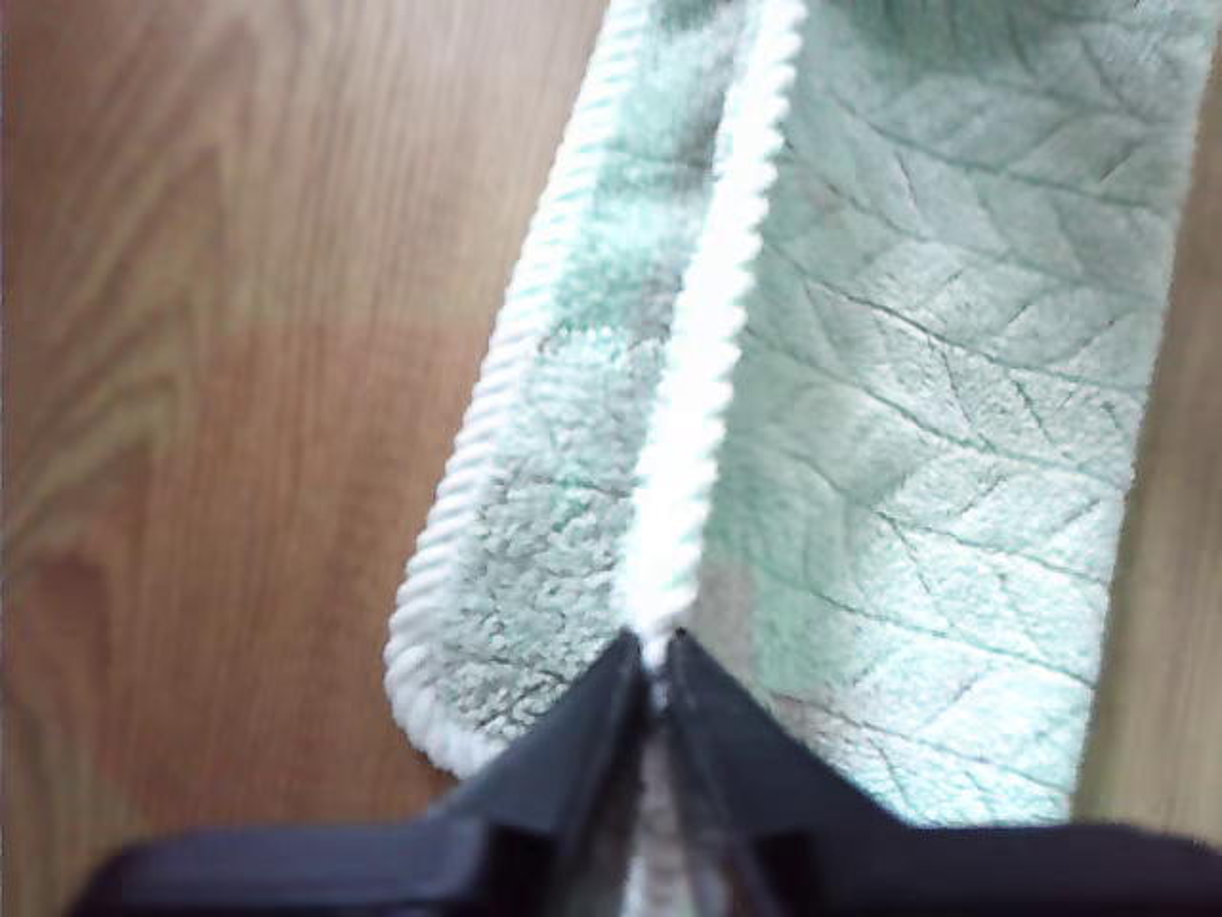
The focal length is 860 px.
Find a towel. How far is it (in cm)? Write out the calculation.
Position in the image: (884, 381)
Edge pixels: (498, 325), (1134, 443)
Span in the image = sqrt((1134 - 498)^2 + (443 - 325)^2) = 647 px
Physical span ≈ 14.2 cm
Distance = focal length * physical span / span in the image = 860 * 14.2 / 647 = 18.9 cm
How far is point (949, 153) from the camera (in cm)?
19.8
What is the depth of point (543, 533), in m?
0.189
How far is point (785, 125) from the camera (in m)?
0.199
